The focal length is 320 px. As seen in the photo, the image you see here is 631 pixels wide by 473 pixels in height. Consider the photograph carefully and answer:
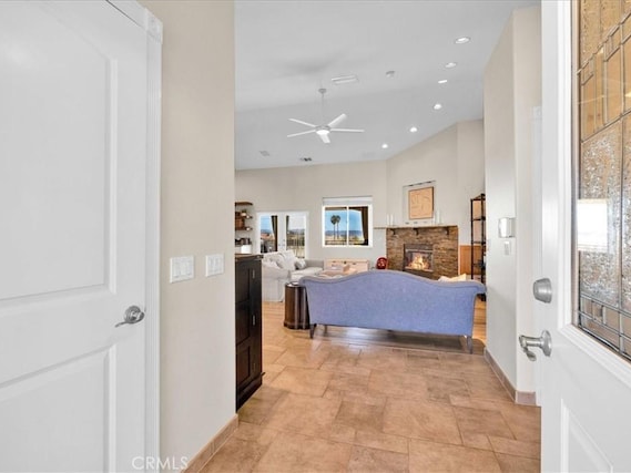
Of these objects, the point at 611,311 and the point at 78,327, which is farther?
the point at 78,327

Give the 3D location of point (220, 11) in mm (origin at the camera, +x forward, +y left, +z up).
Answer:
(1899, 565, 1330)

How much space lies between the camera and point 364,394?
2.50m

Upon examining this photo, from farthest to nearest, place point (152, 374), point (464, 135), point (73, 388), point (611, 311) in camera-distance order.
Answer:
point (464, 135), point (152, 374), point (73, 388), point (611, 311)

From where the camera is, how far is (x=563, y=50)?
0.76 metres

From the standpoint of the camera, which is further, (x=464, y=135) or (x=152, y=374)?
(x=464, y=135)

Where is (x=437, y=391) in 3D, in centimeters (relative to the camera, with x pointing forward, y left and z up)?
(257, -97, -124)

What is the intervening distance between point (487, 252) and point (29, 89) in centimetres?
354

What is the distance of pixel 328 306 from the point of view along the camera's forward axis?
151 inches

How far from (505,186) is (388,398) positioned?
1977 millimetres

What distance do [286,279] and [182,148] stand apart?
4850 millimetres

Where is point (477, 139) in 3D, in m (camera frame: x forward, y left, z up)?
(6.54, -3.28, 1.98)

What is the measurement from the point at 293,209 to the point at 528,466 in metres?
7.82

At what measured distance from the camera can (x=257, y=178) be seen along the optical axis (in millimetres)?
9373

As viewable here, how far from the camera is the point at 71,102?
104cm

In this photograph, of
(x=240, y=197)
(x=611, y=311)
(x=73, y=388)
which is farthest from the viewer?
(x=240, y=197)

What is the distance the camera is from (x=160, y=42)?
1.41 meters

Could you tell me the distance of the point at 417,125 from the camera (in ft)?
21.8

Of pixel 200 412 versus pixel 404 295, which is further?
pixel 404 295

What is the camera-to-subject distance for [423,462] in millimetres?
1759

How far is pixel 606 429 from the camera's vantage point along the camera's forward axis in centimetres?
56

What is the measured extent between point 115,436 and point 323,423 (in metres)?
1.31

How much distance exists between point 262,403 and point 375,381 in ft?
3.18
